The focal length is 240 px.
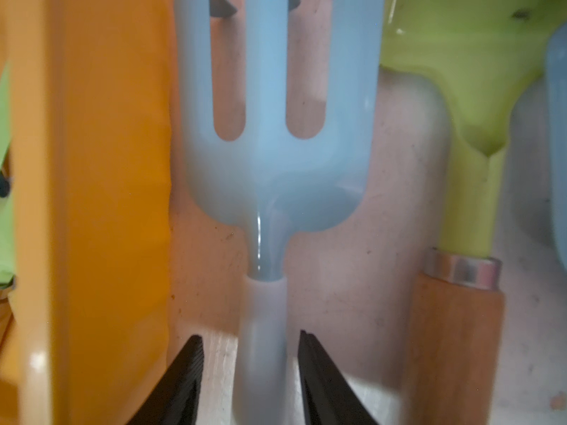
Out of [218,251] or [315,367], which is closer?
[315,367]

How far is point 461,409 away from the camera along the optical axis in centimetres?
8.0

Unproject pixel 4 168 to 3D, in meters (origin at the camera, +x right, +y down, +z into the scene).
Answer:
(-0.131, -0.019, 0.096)

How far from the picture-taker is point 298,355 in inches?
3.86

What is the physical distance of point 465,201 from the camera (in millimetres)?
84

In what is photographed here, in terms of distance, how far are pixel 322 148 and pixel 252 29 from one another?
0.042m

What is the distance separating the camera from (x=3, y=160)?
0.305 ft

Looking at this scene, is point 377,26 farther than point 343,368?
No

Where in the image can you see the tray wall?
(109, 184)

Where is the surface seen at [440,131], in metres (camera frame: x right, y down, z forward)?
(0.056, -0.028, 0.094)

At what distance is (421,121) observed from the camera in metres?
0.095

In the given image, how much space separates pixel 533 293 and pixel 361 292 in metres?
0.056

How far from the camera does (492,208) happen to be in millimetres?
82

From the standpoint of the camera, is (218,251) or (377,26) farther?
(218,251)

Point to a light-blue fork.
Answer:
[267, 166]

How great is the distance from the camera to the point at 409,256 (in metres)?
0.099

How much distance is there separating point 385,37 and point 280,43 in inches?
1.43

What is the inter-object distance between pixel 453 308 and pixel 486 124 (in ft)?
0.180

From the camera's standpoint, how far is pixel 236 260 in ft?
0.359
